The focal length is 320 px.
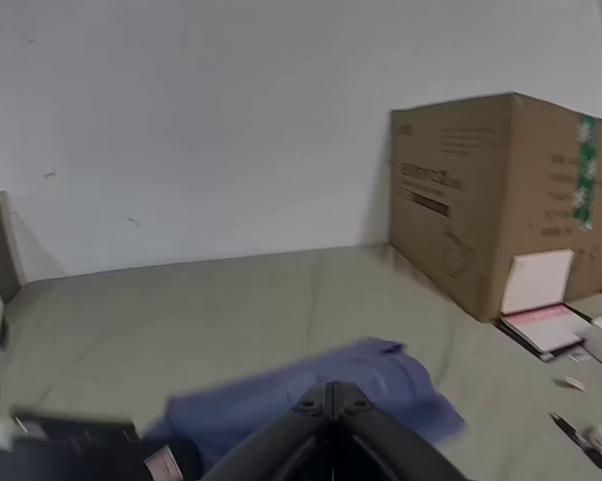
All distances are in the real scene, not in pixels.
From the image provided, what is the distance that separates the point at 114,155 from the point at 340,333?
0.926 metres

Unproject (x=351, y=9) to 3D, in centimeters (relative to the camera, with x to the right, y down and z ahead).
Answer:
(15.3, -79.9, 88.8)

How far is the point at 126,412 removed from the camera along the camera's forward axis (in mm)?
415

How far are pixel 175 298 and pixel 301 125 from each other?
665mm

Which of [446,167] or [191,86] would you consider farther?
[191,86]

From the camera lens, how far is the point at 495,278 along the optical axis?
575 mm

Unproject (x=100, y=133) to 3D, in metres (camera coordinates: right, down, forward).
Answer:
(-0.694, -0.370, 0.911)

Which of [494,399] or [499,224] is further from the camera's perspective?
[499,224]

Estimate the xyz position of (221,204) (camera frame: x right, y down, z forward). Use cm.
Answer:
(-26.9, -12.2, 104.3)

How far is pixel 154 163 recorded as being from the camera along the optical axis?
970 mm

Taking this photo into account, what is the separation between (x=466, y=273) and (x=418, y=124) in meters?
0.467

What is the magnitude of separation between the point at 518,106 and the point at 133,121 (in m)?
1.076

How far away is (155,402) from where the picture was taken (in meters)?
0.443

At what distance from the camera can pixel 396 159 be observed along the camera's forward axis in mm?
1039

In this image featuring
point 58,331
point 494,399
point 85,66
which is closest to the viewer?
point 494,399

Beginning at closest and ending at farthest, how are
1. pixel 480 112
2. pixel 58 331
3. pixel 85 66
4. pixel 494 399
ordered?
pixel 494 399 → pixel 480 112 → pixel 58 331 → pixel 85 66

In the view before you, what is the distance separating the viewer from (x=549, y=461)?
0.255 meters

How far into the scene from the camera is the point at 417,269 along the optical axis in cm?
90.4

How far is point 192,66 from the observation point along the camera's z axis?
0.895 m

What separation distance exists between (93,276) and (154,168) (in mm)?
451

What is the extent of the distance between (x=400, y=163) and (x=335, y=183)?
23.6cm

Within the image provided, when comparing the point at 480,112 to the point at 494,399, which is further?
the point at 480,112

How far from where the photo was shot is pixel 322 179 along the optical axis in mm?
1068
